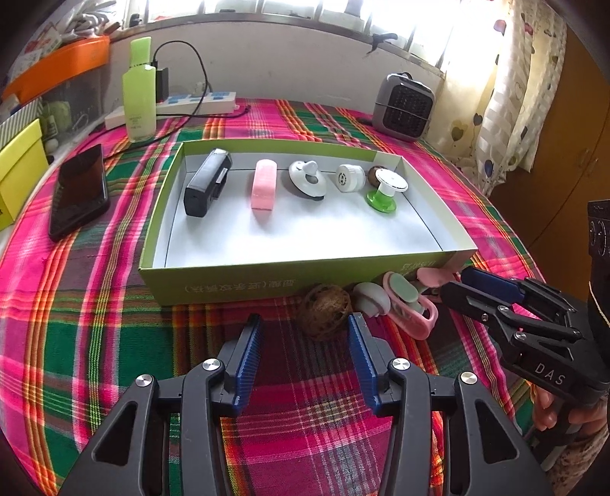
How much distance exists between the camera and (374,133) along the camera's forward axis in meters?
0.39

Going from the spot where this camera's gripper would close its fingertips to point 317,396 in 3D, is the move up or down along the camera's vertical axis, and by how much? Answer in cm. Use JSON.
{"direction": "down", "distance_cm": 3.8}

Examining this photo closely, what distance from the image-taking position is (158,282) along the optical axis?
10.1 cm

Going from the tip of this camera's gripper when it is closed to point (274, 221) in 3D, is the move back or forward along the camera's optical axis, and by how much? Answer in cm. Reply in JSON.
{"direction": "forward", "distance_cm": 4.9}

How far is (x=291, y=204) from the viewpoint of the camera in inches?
7.75

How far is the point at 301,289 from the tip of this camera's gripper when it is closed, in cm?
1.8

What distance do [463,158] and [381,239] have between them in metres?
0.70

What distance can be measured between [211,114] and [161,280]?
35.1 centimetres

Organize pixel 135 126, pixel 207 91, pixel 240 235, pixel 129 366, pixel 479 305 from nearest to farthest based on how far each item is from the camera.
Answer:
pixel 129 366 → pixel 479 305 → pixel 240 235 → pixel 135 126 → pixel 207 91

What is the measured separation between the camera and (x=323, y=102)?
527mm

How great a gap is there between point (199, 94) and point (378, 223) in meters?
0.38

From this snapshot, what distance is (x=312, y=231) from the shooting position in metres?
0.18

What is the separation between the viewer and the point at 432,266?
156 mm

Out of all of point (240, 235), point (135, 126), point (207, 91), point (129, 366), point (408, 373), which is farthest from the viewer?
point (207, 91)

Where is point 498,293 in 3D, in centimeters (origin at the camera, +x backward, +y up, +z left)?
(-13.8, -2.7, -15.4)

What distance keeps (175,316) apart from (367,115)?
0.56 metres

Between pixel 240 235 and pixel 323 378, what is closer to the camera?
pixel 323 378

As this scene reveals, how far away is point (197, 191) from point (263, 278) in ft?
0.28

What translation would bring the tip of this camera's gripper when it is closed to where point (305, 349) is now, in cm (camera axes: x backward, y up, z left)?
(0.6, -1.5, -0.1)

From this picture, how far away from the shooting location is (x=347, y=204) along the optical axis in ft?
0.70

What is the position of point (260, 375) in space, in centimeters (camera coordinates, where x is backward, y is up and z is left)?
(-11.1, -6.1, 2.3)

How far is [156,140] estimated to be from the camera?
241 millimetres

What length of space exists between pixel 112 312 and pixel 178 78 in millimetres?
560

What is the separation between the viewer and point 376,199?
21.9 cm

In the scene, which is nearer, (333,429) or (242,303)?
(333,429)

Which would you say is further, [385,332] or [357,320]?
[385,332]

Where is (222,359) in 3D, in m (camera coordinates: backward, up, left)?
(-0.080, -0.038, 0.032)
